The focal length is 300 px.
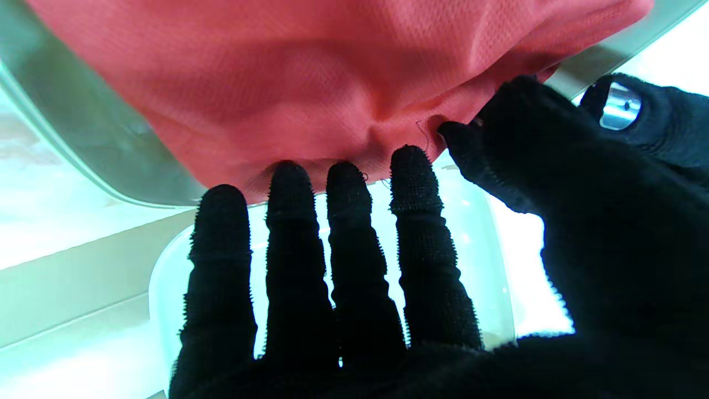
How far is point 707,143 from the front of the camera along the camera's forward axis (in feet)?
0.361

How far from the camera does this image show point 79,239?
0.268m

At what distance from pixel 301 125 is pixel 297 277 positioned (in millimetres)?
55

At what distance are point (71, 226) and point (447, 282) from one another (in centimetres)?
32.4

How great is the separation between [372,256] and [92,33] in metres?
0.099

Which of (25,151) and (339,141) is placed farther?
(25,151)

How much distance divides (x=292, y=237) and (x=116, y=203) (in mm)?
261

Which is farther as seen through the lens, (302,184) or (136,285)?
(136,285)

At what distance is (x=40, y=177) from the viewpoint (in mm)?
208

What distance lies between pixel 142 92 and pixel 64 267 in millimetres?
260

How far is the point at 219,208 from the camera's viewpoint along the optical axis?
10.1 centimetres

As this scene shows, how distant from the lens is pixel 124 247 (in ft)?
0.897

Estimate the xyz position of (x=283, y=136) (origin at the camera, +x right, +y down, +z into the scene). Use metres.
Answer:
(-0.028, -0.024, 0.115)

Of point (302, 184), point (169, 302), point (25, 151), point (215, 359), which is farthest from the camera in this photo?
point (169, 302)

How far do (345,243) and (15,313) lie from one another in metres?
0.292

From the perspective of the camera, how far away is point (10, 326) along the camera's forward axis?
0.729ft

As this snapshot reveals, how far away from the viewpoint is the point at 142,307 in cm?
26.2

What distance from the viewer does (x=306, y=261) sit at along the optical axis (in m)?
0.099

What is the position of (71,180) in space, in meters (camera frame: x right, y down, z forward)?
(-0.213, -0.014, 0.223)

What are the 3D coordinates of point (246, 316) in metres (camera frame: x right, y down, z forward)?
(-0.034, 0.036, 0.092)

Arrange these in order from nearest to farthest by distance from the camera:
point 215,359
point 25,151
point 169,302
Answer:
point 215,359 < point 25,151 < point 169,302

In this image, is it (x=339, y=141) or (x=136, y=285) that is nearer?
(x=339, y=141)

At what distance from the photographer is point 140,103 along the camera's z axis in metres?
0.090
